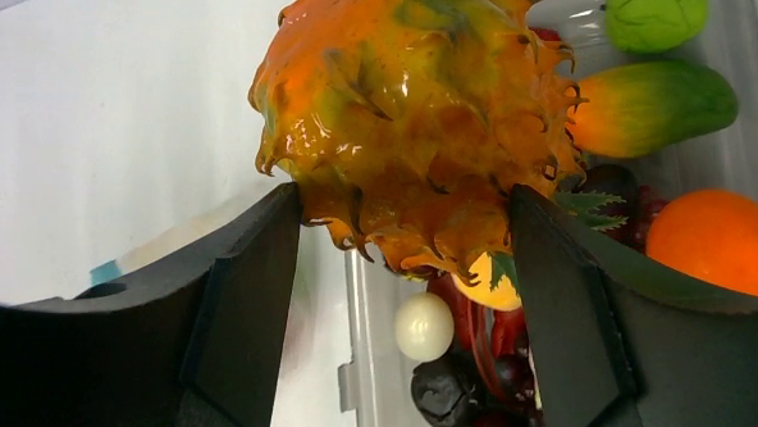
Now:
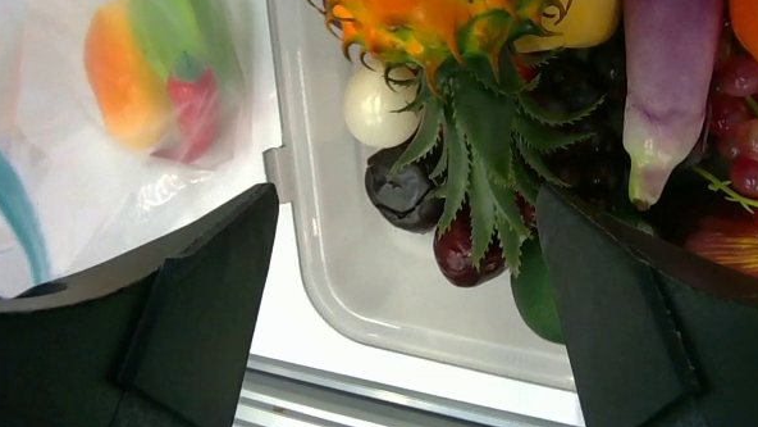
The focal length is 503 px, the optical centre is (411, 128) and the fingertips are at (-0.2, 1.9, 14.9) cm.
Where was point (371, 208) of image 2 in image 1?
[417, 415]
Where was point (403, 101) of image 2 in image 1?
[443, 314]
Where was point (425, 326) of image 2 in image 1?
out of view
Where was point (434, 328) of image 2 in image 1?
out of view
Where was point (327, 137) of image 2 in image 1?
[380, 352]
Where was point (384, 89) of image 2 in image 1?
[427, 309]
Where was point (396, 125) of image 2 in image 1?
[436, 342]
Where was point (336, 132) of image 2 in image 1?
[387, 348]
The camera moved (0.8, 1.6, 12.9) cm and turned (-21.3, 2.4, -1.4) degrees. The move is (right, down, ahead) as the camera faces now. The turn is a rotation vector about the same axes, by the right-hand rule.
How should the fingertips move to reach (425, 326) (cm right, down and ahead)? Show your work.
In image 1: out of view, so can't triangulate
Depth ≈ 28.9 cm
Right of the camera = (x − centre x) × depth ÷ focal length = (425 − 411) × 28.9 ÷ 503 = 0.8 cm
Down from the camera = (y − centre y) × depth ÷ focal length = (326 − 128) × 28.9 ÷ 503 = 11.4 cm
From the fingertips = (right, down, depth) − fingertips = (0.8, 11.4, 28.9) − (-0.2, 1.9, 14.9) = (1.0, 9.5, 14.0) cm
Between the fingers? no
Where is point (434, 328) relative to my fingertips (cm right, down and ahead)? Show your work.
In image 1: out of view, so can't triangulate
Depth ≈ 28.8 cm
Right of the camera = (x − centre x) × depth ÷ focal length = (434 − 411) × 28.8 ÷ 503 = 1.3 cm
Down from the camera = (y − centre y) × depth ÷ focal length = (328 − 128) × 28.8 ÷ 503 = 11.5 cm
From the fingertips = (right, down, depth) − fingertips = (1.3, 11.5, 28.8) − (-0.2, 1.9, 14.9) = (1.5, 9.6, 13.9) cm
Between the fingers? no
